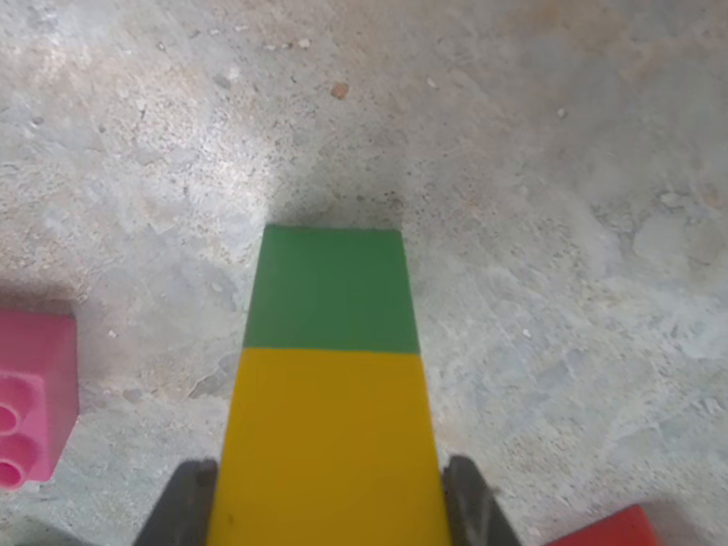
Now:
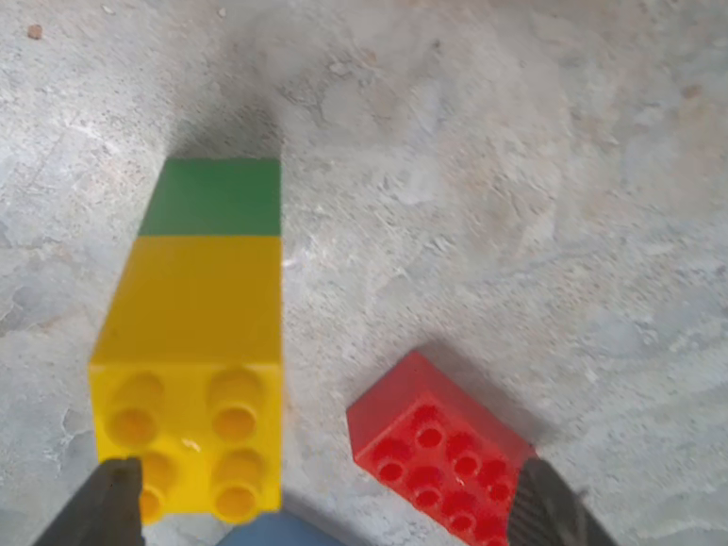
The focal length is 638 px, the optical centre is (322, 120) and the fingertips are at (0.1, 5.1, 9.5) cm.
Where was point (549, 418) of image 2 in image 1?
out of view
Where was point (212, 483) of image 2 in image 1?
out of view
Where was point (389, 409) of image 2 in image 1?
out of view
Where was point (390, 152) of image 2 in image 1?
[693, 299]
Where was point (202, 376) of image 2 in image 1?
out of view
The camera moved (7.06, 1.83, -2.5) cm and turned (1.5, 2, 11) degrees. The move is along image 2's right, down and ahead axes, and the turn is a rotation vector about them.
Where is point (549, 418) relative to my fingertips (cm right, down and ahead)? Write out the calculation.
Match in image 1: out of view, so can't triangulate
Depth ≈ 21.8 cm
Right of the camera ≈ 7.8 cm
Down from the camera ≈ 9.5 cm
From the fingertips = (right, down, depth) - fingertips = (7.8, 9.5, 21.8) - (0.1, 5.1, 9.5) = (7.7, 4.4, 12.3) cm
Between the fingers? no
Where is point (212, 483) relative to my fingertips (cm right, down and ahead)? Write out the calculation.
Match in image 1: out of view, so can't triangulate
Depth ≈ 11.0 cm
Right of the camera ≈ -1.9 cm
Down from the camera ≈ 5.8 cm
From the fingertips = (right, down, depth) - fingertips = (-1.9, 5.8, 11.0) - (0.1, 5.1, 9.5) = (-2.0, 0.7, 1.5) cm
Between the fingers? maybe
